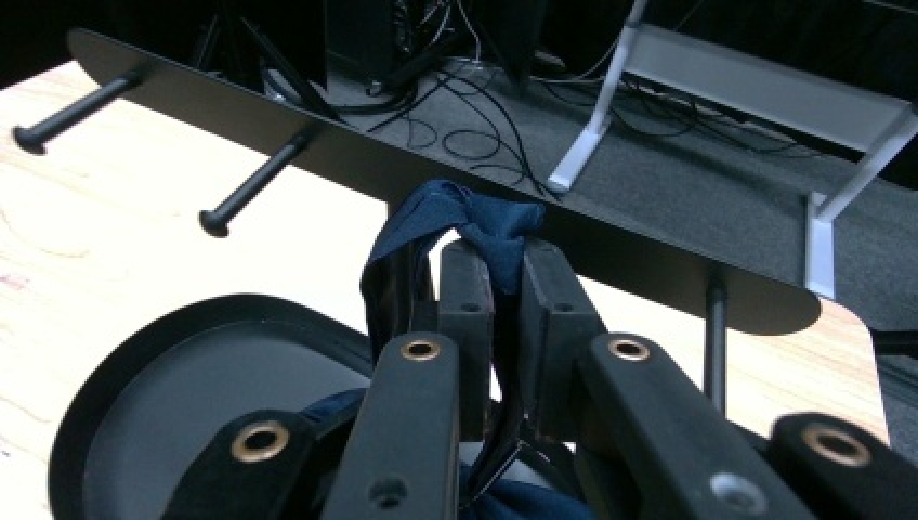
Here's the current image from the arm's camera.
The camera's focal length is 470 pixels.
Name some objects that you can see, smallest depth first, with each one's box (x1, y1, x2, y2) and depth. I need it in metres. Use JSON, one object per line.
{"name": "black round tray", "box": [50, 295, 372, 518], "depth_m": 0.256}
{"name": "white metal desk leg", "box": [805, 106, 918, 299], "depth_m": 1.361}
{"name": "white metal desk leg", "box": [548, 0, 647, 193], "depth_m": 1.439}
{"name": "black cable", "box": [333, 82, 418, 115], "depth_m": 1.668}

